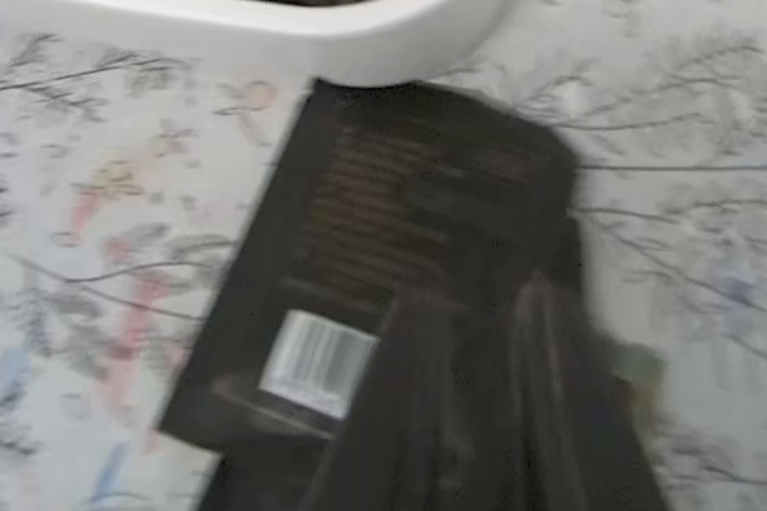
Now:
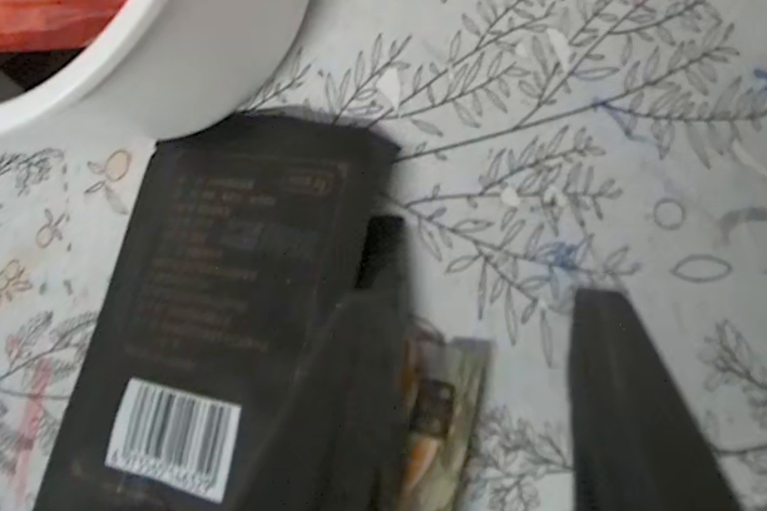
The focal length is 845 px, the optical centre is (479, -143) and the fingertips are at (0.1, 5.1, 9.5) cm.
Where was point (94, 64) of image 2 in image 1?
[409, 7]
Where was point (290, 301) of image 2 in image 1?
[491, 272]
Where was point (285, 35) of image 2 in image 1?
[482, 23]
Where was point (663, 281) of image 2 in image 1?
out of view
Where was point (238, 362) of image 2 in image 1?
[440, 318]
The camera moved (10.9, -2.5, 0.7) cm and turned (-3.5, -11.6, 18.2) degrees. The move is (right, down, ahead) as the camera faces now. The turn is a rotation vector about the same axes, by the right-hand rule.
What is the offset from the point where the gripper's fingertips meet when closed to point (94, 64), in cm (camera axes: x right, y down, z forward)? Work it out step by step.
Same point in image 1: (409, 7)
Lens distortion: small
Corrected for the turn = (409, 7) rotated by (3.5, 11.6, -18.2) degrees = (620, -57)
Parallax in x = 620 - 94 = 526 px
Pixels from centre = 620 - 479 = 141 px
Depth = (focal length · move right - pixels from centre · move ahead) / parallax = (845 · 10.9 - 141 · 0.7) / 526 = (9210.5 - 98.7) / 526 = 9111.8 / 526 = 17.3 cm
Right of the camera ≈ -7.9 cm
Down from the camera ≈ 4.0 cm
Offset = (right, down, depth) - fingertips = (-7.9, 4.0, 17.3) - (0.1, 5.1, 9.5) = (-8.0, -1.1, 7.8) cm
Is that point where the fingertips would close? no
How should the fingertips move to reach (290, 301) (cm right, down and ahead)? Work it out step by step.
Same point in image 1: (491, 272)
Lens distortion: small
Corrected for the turn = (491, 272) rotated by (3.5, 11.6, -18.2) degrees = (784, 173)
Parallax in x = 784 - 290 = 494 px
Pixels from centre = 784 - 479 = 305 px
Depth = (focal length · move right - pixels from centre · move ahead) / parallax = (845 · 10.9 - 305 · 0.7) / 494 = (9210.5 - 213.5) / 494 = 8997 / 494 = 18.2 cm
Right of the camera ≈ -4.1 cm
Down from the camera ≈ 8.9 cm
Offset = (right, down, depth) - fingertips = (-4.1, 8.9, 18.2) - (0.1, 5.1, 9.5) = (-4.2, 3.8, 8.7) cm
Is that point where the fingertips would close? no
